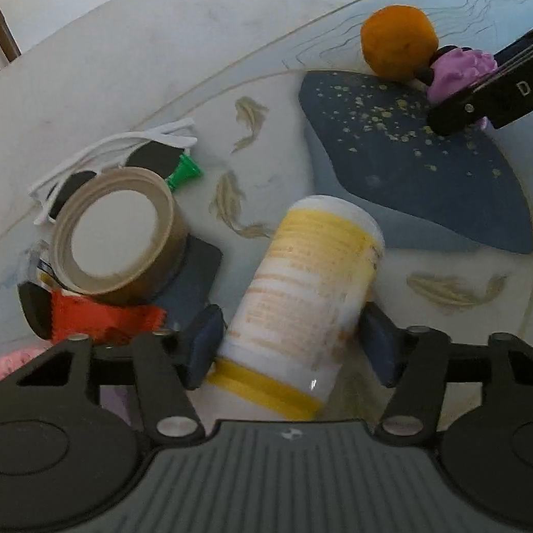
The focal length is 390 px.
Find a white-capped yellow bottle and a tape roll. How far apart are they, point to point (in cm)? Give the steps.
White-capped yellow bottle: at (295, 318), depth ≈ 12.1 cm
Tape roll: at (118, 241), depth ≈ 18.2 cm
Difference across the image ≈ 9.1 cm
Depth difference = 18.2 - 12.1 = 6.1 cm
Total distance = sqrt(difference across the image^2 + depth difference^2) = sqrt(9.1^2 + 6.1^2) = 11.0 cm
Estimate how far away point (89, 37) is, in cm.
36.1
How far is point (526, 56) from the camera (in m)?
0.131
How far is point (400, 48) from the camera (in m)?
0.218
